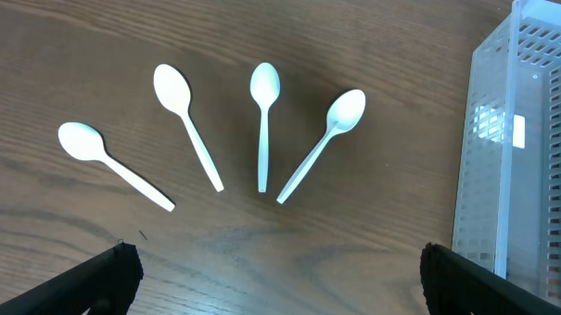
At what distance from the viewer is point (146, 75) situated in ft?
1.220

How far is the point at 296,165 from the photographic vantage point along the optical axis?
357 mm

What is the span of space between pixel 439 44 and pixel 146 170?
0.419 meters

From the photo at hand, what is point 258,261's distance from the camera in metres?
0.327

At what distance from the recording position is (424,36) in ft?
1.374

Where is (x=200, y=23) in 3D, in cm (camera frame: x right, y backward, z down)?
(-10.7, -39.7, -17.9)

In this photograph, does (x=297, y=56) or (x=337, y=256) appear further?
(x=297, y=56)

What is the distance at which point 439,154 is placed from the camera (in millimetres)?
375

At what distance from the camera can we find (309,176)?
35.5 centimetres

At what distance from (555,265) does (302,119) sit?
0.330 m

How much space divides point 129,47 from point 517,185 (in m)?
0.516

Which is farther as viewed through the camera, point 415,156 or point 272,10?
point 272,10

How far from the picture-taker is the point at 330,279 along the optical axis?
328mm

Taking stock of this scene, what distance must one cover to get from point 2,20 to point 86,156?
223 mm

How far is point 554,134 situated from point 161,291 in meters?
0.500

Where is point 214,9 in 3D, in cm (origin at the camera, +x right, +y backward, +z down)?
(-9.0, -40.5, -20.1)

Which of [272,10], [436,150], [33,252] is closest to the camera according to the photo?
[33,252]

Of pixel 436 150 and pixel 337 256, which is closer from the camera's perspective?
pixel 337 256

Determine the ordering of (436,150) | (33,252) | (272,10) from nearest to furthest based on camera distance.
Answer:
(33,252) < (436,150) < (272,10)

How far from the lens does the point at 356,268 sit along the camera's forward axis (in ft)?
1.092

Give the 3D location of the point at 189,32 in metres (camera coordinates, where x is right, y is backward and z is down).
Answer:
(-0.120, -0.392, -0.164)

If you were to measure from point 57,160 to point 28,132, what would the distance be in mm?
50

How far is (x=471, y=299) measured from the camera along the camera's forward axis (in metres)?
0.072
